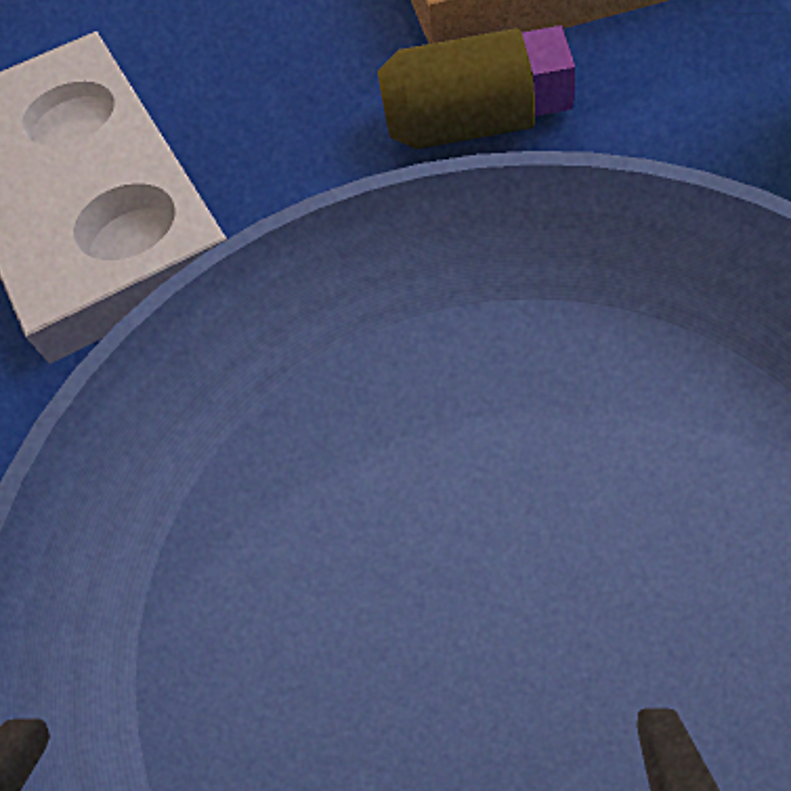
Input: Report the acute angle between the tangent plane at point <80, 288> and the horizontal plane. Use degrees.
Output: 0 degrees
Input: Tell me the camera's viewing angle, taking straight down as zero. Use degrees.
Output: 35 degrees
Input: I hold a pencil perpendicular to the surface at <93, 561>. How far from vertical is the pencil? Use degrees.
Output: 42 degrees
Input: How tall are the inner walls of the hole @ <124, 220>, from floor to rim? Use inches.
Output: 0.3 inches
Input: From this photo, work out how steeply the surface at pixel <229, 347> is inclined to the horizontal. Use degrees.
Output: 44 degrees
